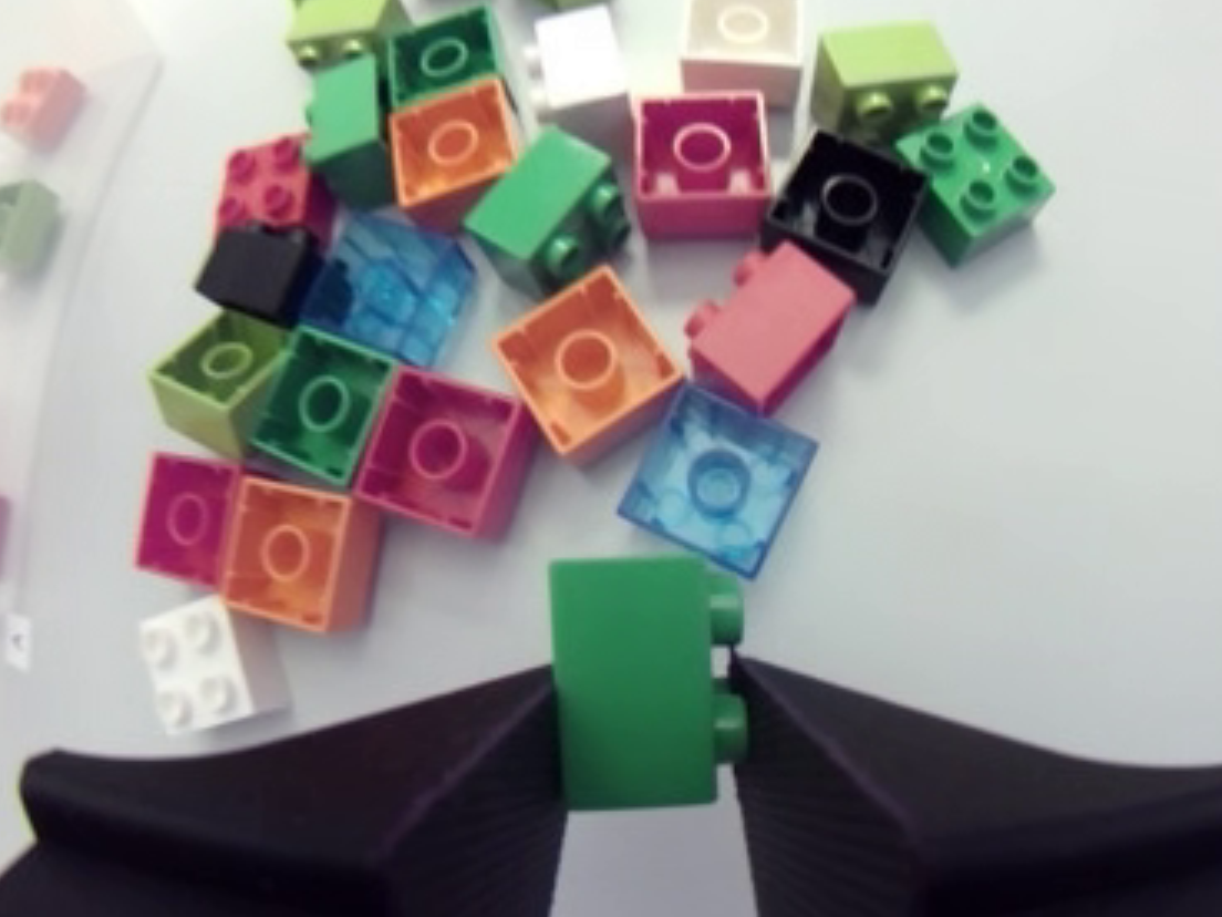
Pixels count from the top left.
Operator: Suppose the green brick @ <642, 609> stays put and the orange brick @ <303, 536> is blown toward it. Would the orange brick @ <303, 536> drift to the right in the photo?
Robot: Yes.
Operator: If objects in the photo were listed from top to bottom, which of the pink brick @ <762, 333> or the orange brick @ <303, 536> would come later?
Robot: The orange brick.
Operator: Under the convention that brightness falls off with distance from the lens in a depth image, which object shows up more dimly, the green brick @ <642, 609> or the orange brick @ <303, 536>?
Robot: The orange brick.
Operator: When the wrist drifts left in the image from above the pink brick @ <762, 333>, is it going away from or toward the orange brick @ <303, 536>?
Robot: Toward.
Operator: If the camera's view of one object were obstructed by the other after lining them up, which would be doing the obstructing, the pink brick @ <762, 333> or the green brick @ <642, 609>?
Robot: The green brick.
